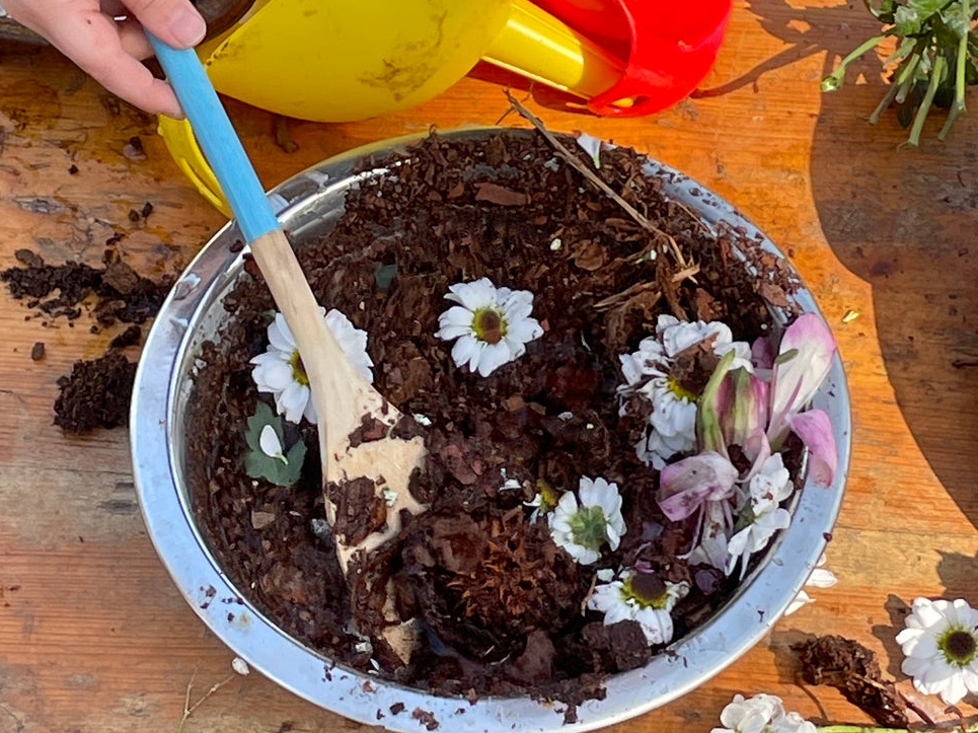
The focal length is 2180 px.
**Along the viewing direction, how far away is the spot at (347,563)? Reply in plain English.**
Measured from the camera, the spot at (347,563) is 0.574 meters away.

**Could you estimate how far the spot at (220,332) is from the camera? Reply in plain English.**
In camera coordinates, the spot at (220,332) has a depth of 0.604 meters.

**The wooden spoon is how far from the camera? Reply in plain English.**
In camera coordinates, the wooden spoon has a depth of 0.584 meters.

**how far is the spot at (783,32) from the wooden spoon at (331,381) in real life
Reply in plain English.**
As the crow flies, the wooden spoon at (331,381) to the spot at (783,32) is 0.215 meters.

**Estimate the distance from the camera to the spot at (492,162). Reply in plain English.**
From the viewpoint of this photo, the spot at (492,162) is 0.625 meters away.

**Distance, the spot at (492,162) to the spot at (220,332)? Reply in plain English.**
The actual distance between the spot at (492,162) and the spot at (220,332) is close to 0.093 meters.

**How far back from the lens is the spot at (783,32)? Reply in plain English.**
The spot at (783,32) sits 0.703 meters from the camera.

